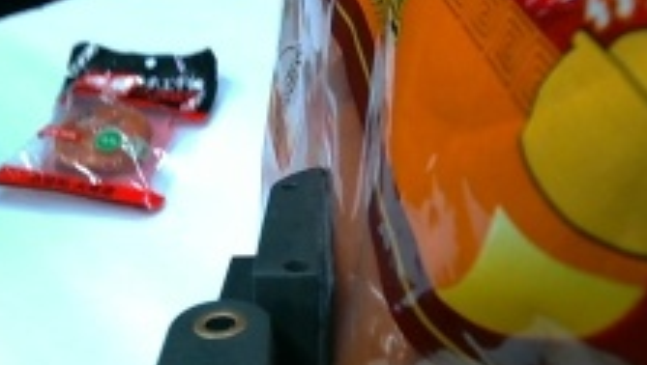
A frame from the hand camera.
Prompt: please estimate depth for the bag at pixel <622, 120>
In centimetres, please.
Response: 4.4 cm

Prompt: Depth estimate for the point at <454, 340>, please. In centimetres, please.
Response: 6.4 cm

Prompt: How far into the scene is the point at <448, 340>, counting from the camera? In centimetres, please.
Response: 6.5 cm

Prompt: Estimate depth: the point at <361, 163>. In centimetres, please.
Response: 8.8 cm

